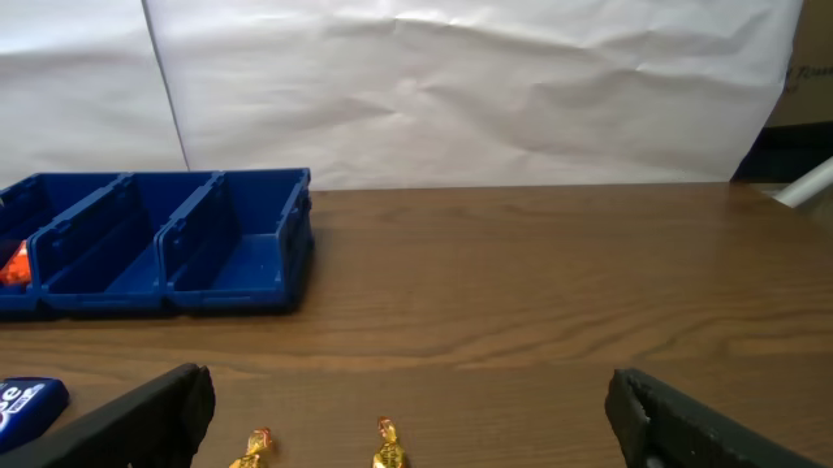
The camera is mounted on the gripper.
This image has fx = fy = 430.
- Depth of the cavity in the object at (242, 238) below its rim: 8 cm
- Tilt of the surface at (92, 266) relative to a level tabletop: 88°
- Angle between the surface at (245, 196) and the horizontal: 88°
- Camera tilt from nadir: 61°
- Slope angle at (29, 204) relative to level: 88°
